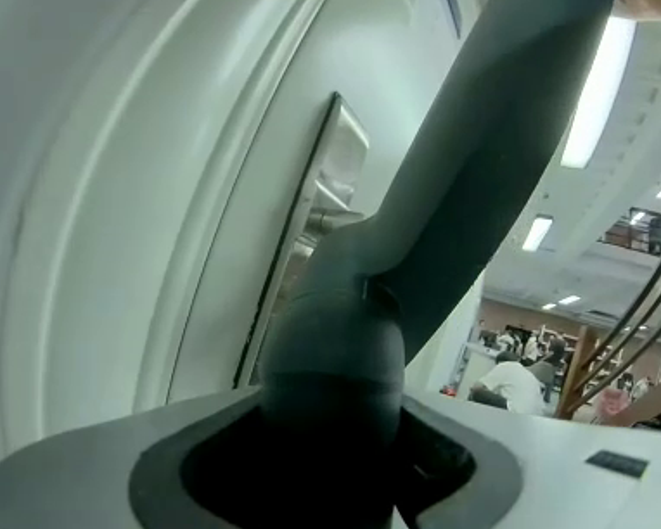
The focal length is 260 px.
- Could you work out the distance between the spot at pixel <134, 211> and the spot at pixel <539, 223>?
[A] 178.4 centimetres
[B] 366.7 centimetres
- [B]
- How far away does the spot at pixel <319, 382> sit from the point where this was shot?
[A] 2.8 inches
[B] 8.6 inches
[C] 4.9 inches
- [A]
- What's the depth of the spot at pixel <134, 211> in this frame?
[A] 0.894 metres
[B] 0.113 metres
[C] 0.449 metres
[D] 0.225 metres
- [B]
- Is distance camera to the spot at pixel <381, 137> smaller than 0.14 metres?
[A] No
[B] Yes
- [A]
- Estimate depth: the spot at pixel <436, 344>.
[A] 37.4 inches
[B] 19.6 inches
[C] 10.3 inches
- [A]
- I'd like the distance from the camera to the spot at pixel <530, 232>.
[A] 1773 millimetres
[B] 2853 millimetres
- [B]
